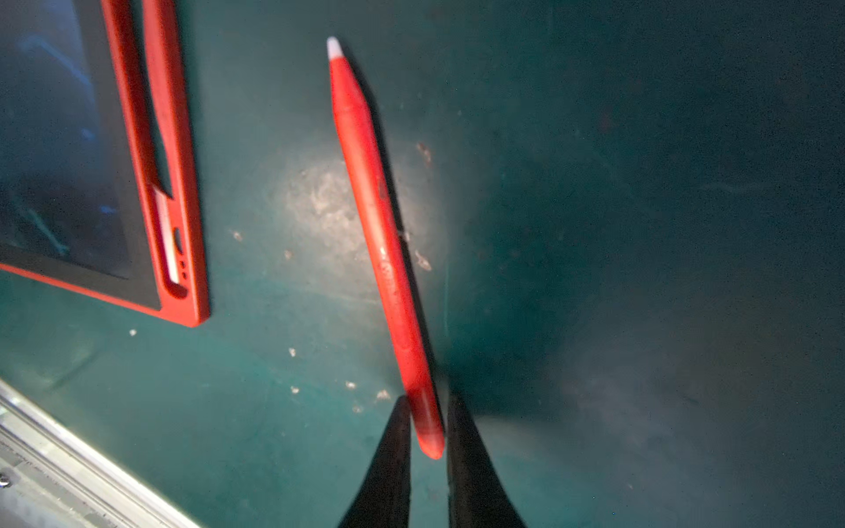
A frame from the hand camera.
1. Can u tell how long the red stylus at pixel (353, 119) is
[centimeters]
11.1
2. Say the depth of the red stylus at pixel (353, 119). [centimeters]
6.6
